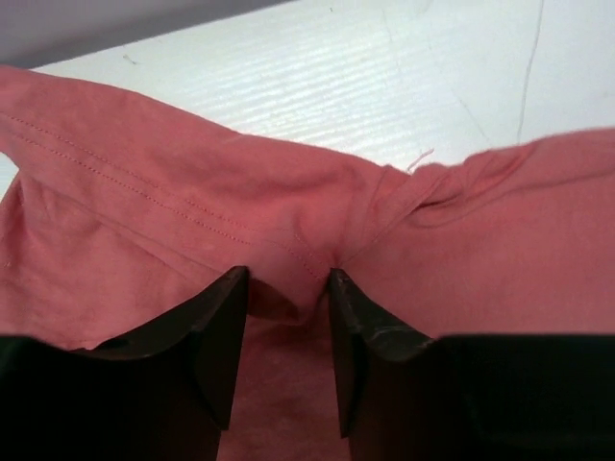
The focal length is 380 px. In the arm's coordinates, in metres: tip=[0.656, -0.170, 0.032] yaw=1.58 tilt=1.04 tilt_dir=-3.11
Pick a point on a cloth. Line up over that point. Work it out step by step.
Cloth: at (135, 199)
Going straight down, the gripper lands at: (286, 276)
Gap right in the picture ~ -0.068 m
Gap up in the picture ~ 0.035 m
Picture right, in the arm's axes = (cos(yaw), sin(yaw)) = (cos(1.58), sin(1.58)) = (-0.009, 1.000)
Picture up, in the arm's axes = (-sin(yaw), cos(yaw)) = (-1.000, -0.009)
Move = gap right * picture right + gap up * picture up = -0.068 * (-0.009, 1.000) + 0.035 * (-1.000, -0.009) = (-0.034, -0.068) m
New position = tip + move = (0.656, -0.170) + (-0.034, -0.068) = (0.622, -0.238) m
Distance to move = sqrt((-0.034)**2 + (-0.068)**2) = 0.076 m
Lined up before the move (within 0.02 m)? 0.076 >= 0.02, so no
